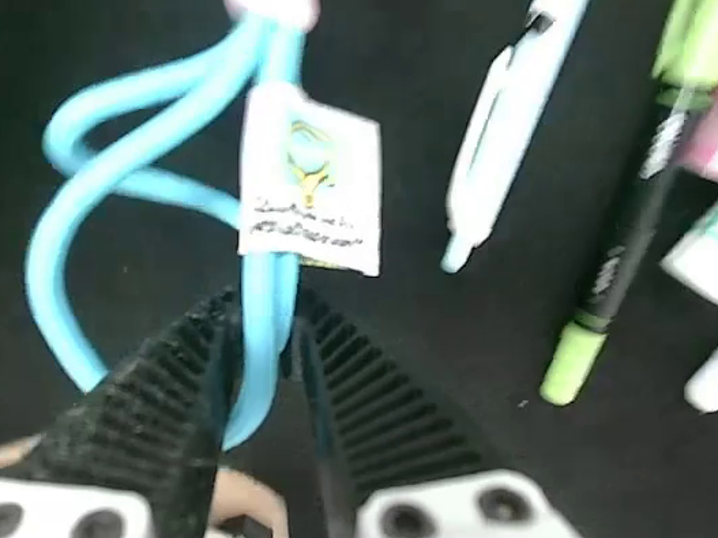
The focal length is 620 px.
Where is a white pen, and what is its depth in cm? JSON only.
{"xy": [523, 72], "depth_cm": 15.9}
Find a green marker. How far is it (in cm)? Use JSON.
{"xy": [709, 23], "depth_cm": 15.5}
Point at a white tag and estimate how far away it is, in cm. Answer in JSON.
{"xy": [308, 153], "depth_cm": 11.8}
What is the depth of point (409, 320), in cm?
19.0
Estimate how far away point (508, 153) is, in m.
0.164
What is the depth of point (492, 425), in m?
0.205
